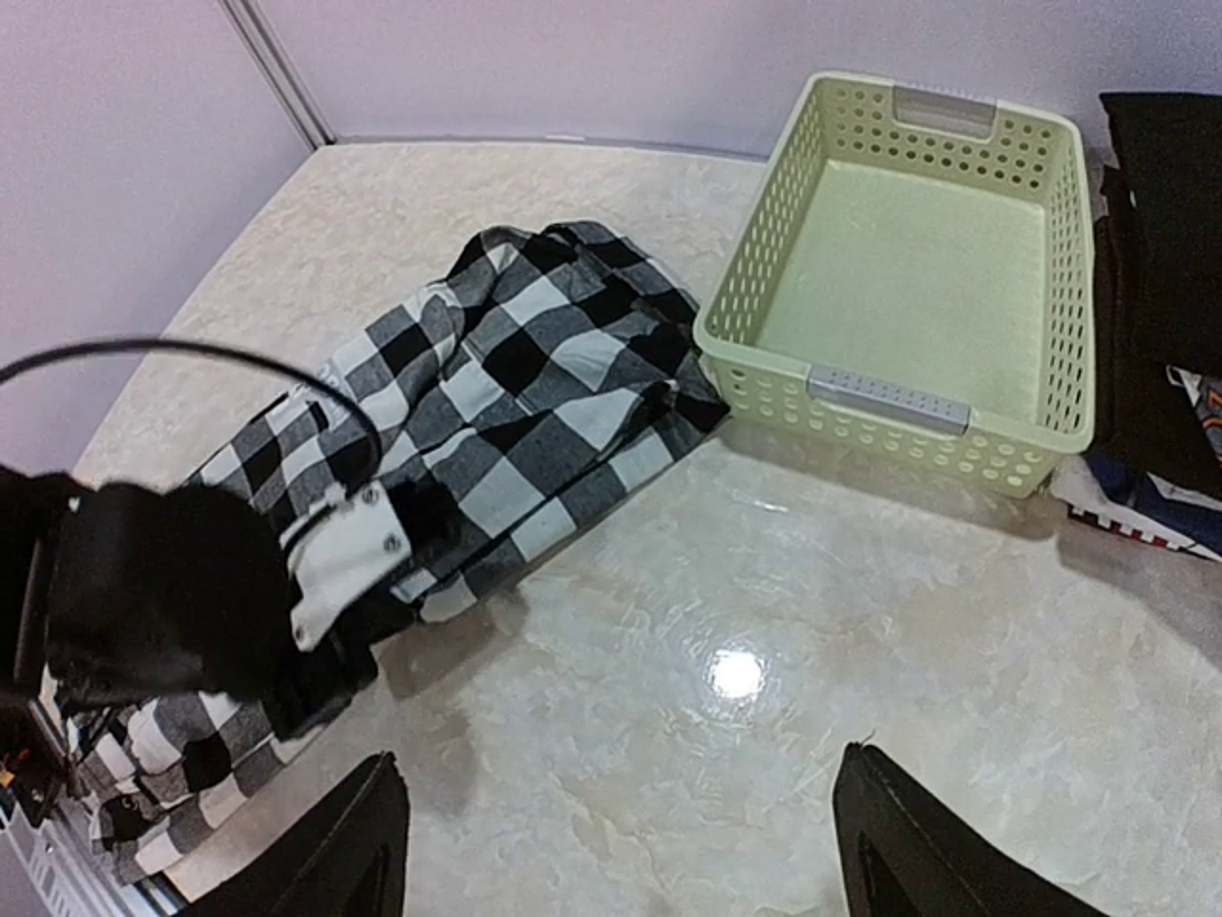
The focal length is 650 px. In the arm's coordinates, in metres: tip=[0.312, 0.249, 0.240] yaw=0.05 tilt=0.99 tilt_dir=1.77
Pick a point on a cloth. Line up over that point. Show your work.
Cloth: pixel (531, 386)
Spot straight below the gripper: (727, 800)
Offset right in the picture ~ -0.102 m
Offset up in the picture ~ 0.254 m
Picture right, in the arm's axes = (cos(yaw), sin(yaw)) = (cos(0.05), sin(0.05)) = (0.999, 0.050)
Picture up, in the arm's axes = (-sin(yaw), cos(yaw)) = (-0.050, 0.999)
Move = offset right * picture right + offset up * picture up = -0.102 * (0.999, 0.050) + 0.254 * (-0.050, 0.999) = (-0.115, 0.249) m
Goal = tip + move = (0.312, 0.249) + (-0.115, 0.249) = (0.197, 0.498) m
Distance to move = sqrt((-0.115)**2 + 0.249**2) = 0.274 m
Lined up before moving (within 0.02 m)? 0.274 >= 0.02, so no
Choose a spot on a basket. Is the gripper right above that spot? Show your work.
Basket: pixel (898, 314)
Spot straight below the gripper: (727, 800)
Offset right in the picture ~ 0.144 m
Offset up in the picture ~ 0.280 m
Picture right, in the arm's axes = (cos(yaw), sin(yaw)) = (cos(0.05), sin(0.05)) = (0.999, 0.050)
Picture up, in the arm's axes = (-sin(yaw), cos(yaw)) = (-0.050, 0.999)
Move = offset right * picture right + offset up * picture up = 0.144 * (0.999, 0.050) + 0.280 * (-0.050, 0.999) = (0.130, 0.287) m
Goal = tip + move = (0.312, 0.249) + (0.130, 0.287) = (0.442, 0.536) m
Distance to move = sqrt(0.130**2 + 0.287**2) = 0.315 m
Lined up (within 0.02 m)? 0.315 >= 0.02, so no
